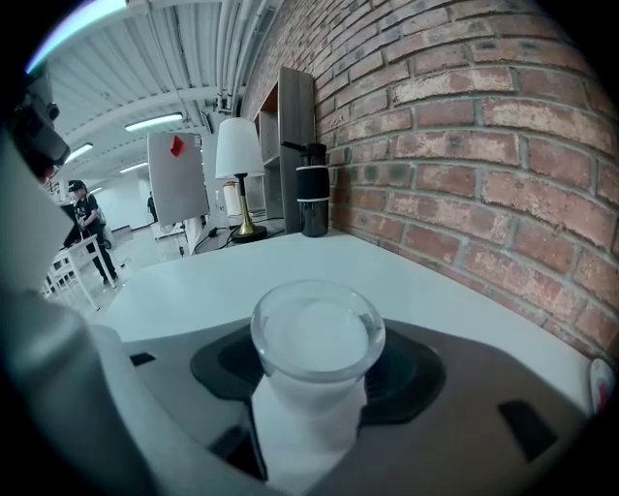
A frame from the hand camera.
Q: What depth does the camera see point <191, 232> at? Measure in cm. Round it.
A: 142
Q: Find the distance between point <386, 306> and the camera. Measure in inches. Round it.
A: 7
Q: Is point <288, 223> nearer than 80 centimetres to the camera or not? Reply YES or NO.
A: YES
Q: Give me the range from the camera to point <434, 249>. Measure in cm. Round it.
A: 22
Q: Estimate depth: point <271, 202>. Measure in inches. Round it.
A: 27
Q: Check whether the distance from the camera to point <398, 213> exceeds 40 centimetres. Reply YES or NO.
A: NO
